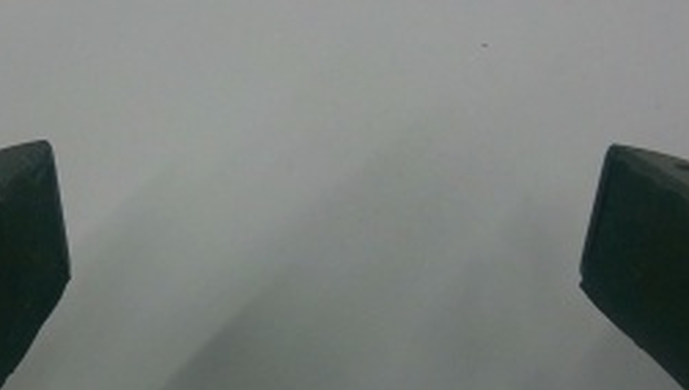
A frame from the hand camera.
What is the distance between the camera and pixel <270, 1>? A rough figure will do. Close to 0.17 m.
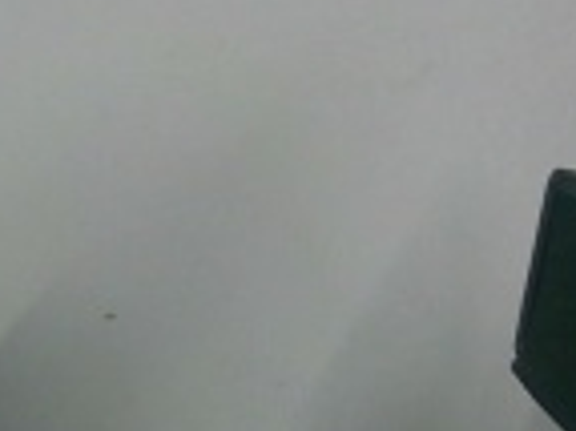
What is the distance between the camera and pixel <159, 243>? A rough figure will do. Close to 0.12 m.
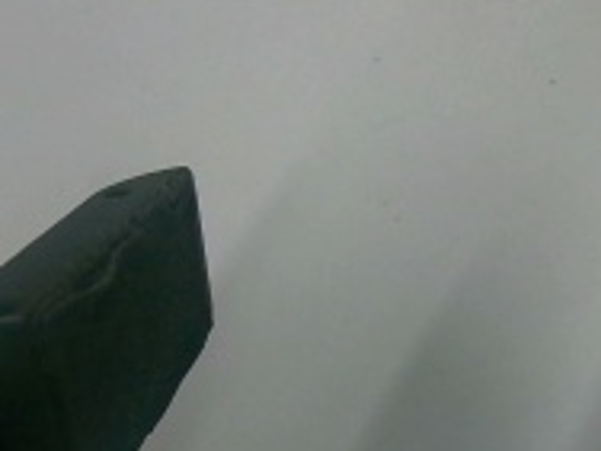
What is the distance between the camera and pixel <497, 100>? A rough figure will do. Close to 0.16 m.
